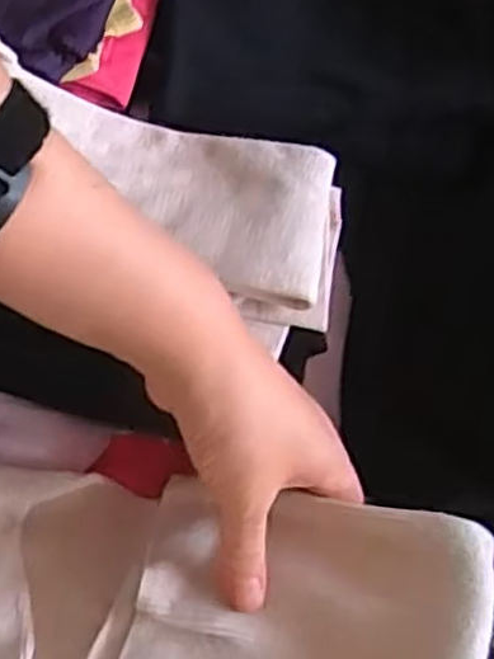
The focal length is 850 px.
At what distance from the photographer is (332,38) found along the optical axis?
1.881 feet

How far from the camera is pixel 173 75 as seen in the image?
55.3 centimetres

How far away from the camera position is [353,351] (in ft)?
1.779

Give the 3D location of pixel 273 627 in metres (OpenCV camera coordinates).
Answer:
(0.010, 0.126, 0.397)

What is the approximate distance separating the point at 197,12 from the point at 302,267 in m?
0.251

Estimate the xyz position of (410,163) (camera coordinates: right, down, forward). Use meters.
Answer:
(0.105, -0.108, 0.554)

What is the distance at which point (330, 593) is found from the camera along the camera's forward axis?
397mm

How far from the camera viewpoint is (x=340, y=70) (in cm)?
56.5

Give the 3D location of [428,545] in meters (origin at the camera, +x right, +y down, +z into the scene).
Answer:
(0.075, 0.089, 0.394)

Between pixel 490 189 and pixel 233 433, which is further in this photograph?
pixel 490 189

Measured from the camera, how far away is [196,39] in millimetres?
573

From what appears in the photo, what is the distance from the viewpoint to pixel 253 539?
0.386 meters

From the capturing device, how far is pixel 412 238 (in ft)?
1.816

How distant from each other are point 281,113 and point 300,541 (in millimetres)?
279

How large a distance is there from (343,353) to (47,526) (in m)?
0.207

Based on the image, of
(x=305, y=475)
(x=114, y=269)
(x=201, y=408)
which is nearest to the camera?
(x=114, y=269)

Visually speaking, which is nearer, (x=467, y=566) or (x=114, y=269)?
(x=114, y=269)

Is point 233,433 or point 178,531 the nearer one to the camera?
point 233,433

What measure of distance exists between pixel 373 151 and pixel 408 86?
50 millimetres

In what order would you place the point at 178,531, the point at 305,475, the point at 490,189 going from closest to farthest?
the point at 305,475 → the point at 178,531 → the point at 490,189

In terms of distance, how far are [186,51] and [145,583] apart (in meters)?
0.338

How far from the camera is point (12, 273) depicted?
293 mm

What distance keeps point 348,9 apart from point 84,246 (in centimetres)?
37.9
